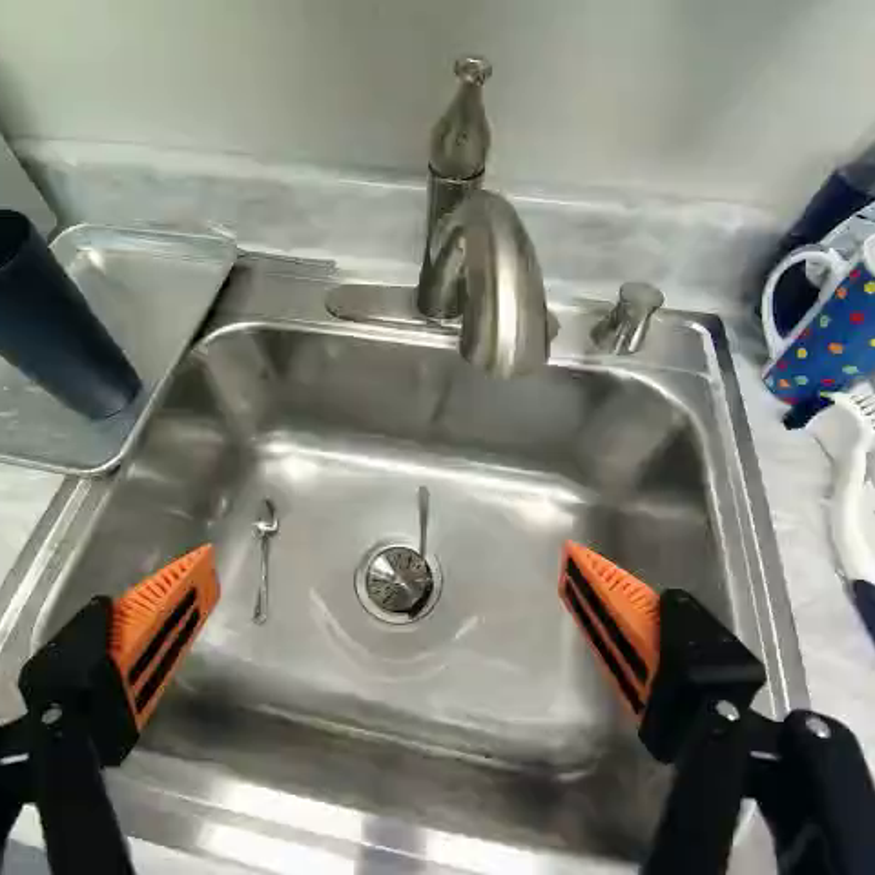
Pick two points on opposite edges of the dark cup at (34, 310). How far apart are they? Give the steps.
Real size: about 8.0 cm
Edge pixels: (0, 353), (64, 274)
Size in the image = sqrt((64 - 0)^2 + (353 - 274)^2) = 102 px
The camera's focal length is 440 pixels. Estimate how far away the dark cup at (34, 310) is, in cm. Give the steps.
Distance from the camera = focal length * real size / size in the image = 440 * 8.0 / 102 = 34.5 cm
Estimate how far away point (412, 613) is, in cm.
55.1
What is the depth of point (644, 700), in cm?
12.1
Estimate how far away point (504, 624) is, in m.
0.539
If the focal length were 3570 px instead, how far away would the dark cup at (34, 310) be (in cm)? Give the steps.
Distance from the camera = focal length * real size / size in the image = 3570 * 8.0 / 102 = 280.0 cm
